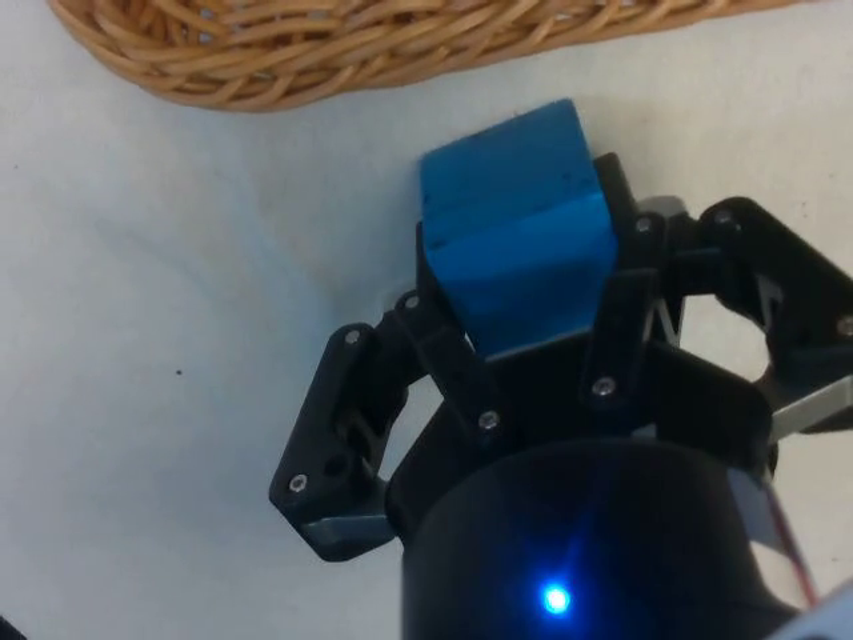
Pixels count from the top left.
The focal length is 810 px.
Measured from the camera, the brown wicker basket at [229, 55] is 17.5 centimetres away.
